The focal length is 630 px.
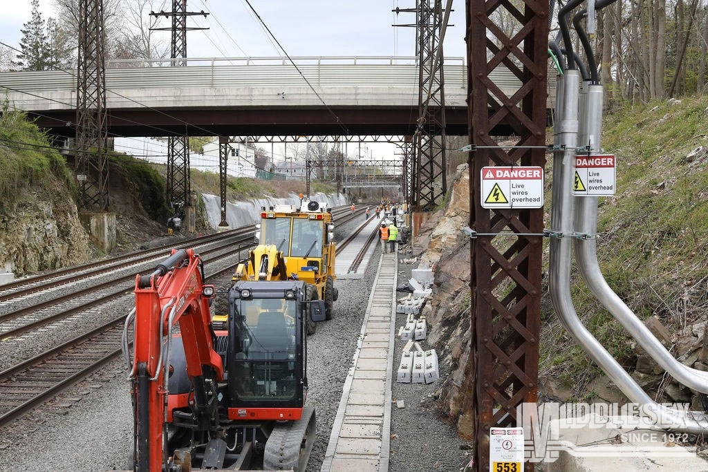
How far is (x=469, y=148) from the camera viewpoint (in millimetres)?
5441

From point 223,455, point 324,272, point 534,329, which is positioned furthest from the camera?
point 324,272

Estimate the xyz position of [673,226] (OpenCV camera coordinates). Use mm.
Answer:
(4430, -134, 8695)

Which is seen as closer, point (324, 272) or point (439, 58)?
point (324, 272)

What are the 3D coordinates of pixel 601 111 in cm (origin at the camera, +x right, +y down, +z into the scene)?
(205, -103, 520)

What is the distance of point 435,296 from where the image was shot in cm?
1605

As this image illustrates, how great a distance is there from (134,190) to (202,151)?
1336 inches

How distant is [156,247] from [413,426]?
1014 inches

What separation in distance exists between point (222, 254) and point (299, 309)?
22.6 metres

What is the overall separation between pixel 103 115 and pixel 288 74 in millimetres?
9858

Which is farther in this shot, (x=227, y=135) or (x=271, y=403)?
(x=227, y=135)

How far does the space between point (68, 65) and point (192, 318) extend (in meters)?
57.1

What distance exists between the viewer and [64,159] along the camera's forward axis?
30297 mm

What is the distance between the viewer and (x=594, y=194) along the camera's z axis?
5.23 meters

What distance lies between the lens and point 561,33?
5348 millimetres

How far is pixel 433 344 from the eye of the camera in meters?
13.4

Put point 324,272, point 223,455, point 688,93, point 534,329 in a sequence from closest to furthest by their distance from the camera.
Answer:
point 534,329 < point 223,455 < point 324,272 < point 688,93

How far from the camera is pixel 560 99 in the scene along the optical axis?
528cm

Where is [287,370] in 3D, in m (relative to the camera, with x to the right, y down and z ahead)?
(-0.85, 1.71, 7.94)

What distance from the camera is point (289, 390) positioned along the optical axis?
313 inches

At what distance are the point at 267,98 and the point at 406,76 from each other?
7732mm

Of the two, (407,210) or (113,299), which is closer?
(113,299)

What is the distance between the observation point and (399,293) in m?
21.4
